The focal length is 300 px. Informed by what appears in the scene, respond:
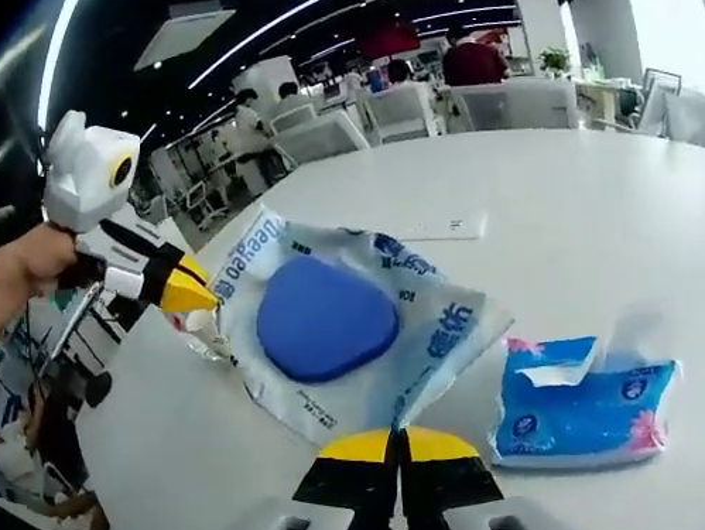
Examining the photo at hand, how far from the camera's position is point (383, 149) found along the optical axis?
38.38 inches

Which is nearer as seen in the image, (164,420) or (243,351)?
(243,351)

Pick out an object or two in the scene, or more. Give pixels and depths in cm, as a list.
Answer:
- blue tissue pack [585, 403]: 13.8 cm

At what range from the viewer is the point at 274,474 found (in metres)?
0.213

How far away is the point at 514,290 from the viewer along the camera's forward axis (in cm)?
28.3

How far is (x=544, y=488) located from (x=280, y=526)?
0.188 meters

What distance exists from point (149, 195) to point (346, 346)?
577.4 cm

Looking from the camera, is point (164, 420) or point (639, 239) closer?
point (639, 239)

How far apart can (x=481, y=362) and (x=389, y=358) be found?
12.0cm

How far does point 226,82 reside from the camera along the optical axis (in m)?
4.444

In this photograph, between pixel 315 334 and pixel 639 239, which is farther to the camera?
pixel 639 239

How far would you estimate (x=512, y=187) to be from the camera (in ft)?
1.538

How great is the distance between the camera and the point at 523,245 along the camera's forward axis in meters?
0.336

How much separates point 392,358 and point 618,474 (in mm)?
191

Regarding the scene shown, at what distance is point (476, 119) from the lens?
95.4cm

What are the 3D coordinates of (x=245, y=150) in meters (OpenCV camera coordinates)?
(-1.459, -1.541, 3.623)

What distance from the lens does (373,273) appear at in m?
0.195

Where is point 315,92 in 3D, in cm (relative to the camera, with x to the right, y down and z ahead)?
(-58.3, -243.8, 370.9)
